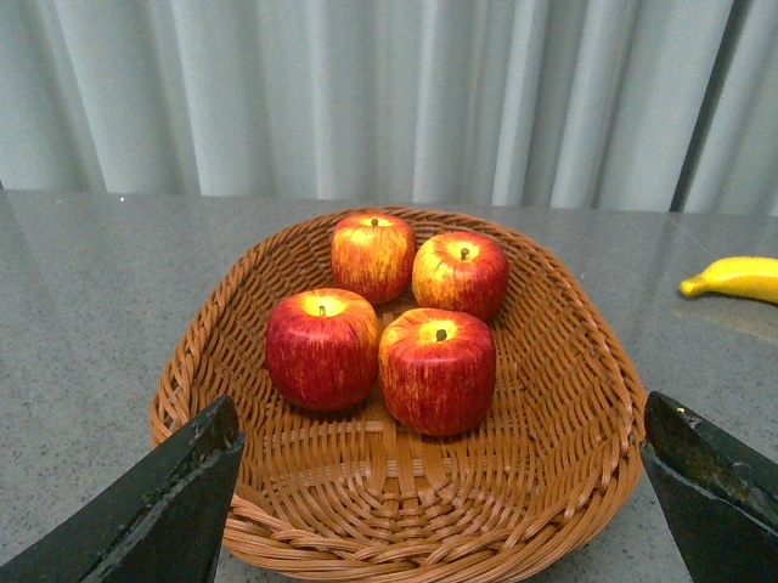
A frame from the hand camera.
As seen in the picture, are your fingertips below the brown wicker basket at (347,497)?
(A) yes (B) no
B
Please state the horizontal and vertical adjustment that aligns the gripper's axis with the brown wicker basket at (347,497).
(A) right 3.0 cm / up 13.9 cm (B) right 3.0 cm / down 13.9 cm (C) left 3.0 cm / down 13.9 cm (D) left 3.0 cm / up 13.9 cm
C
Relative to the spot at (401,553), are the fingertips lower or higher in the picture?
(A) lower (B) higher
B
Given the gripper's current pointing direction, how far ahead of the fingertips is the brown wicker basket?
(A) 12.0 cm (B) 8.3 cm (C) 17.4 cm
B
